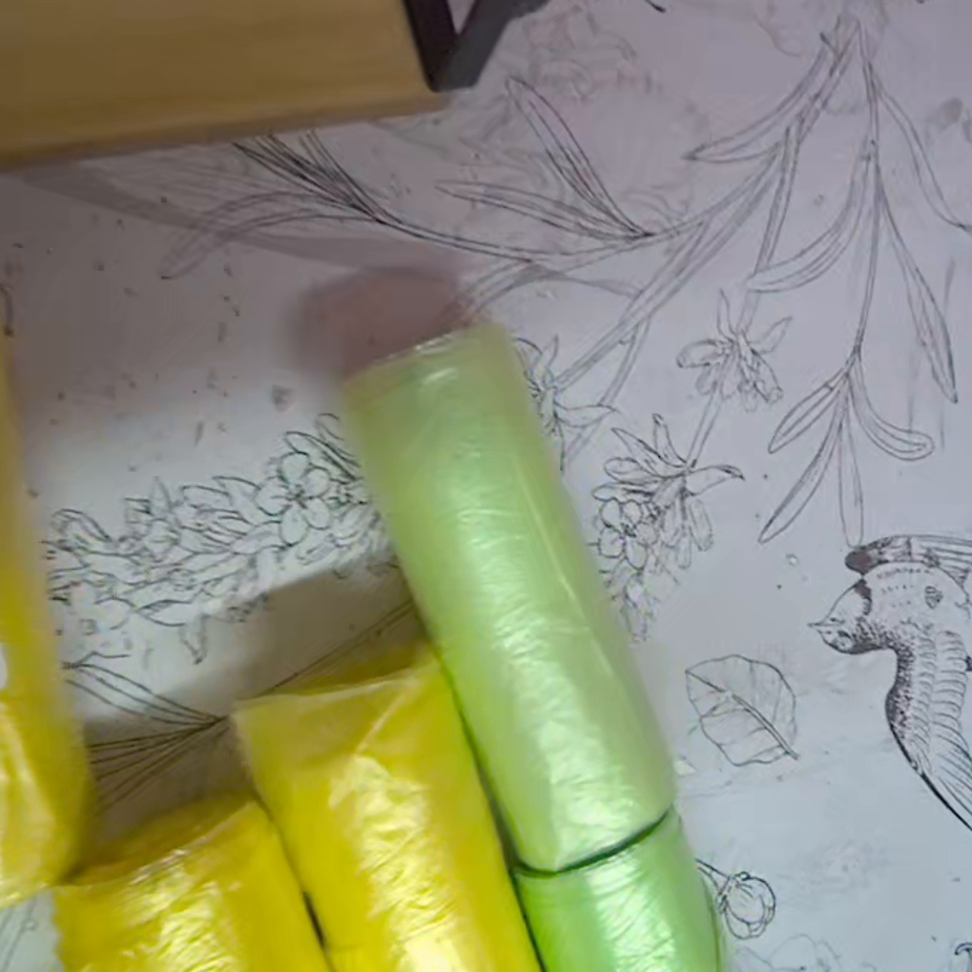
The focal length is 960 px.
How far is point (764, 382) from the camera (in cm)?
33.2
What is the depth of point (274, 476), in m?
0.270
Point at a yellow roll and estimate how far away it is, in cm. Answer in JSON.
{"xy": [364, 756], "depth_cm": 23.2}
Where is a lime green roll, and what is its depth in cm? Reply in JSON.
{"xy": [458, 463], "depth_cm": 24.6}
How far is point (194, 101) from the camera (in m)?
0.258
